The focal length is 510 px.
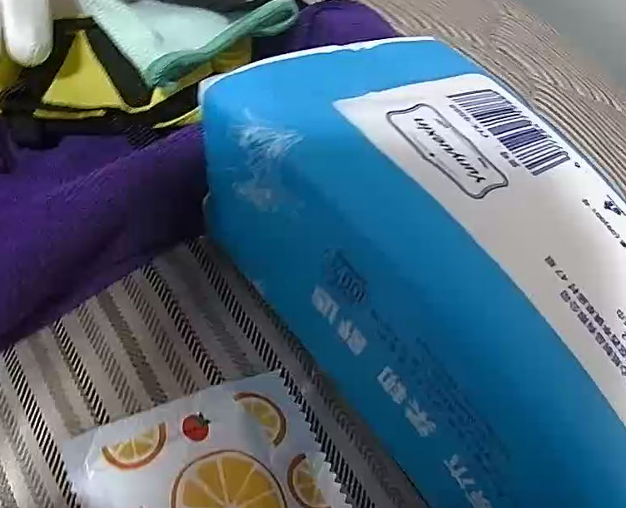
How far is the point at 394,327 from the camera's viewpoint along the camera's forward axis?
10.0 cm

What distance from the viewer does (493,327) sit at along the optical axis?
0.285 feet

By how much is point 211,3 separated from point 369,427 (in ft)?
0.497

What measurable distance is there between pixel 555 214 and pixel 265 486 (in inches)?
3.77

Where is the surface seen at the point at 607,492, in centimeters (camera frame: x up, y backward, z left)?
(-3.7, -7.3, -5.4)

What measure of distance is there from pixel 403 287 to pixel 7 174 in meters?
0.140

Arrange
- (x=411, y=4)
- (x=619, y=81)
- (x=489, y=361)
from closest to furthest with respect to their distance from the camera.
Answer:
(x=489, y=361)
(x=411, y=4)
(x=619, y=81)

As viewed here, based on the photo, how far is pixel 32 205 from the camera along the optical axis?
110 mm

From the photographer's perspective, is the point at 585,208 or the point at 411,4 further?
the point at 411,4

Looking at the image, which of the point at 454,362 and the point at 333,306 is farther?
the point at 333,306

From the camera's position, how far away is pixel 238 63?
175mm

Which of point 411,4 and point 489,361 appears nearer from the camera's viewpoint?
point 489,361

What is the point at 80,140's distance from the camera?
16.7cm

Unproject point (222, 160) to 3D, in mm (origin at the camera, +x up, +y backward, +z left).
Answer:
(23, -123, 21)

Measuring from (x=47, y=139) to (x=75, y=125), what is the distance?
0.011m

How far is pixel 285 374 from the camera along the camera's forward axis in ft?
0.446

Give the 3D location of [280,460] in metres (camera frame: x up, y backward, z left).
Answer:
(-0.051, -0.120, 0.008)

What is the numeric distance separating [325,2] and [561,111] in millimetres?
164

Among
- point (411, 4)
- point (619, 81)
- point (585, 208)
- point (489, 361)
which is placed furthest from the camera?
point (619, 81)

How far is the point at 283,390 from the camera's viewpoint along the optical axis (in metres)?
0.133

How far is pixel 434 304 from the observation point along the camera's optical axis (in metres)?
0.090

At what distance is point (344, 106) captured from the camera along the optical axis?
11.5cm

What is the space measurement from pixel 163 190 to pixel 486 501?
10.8 centimetres
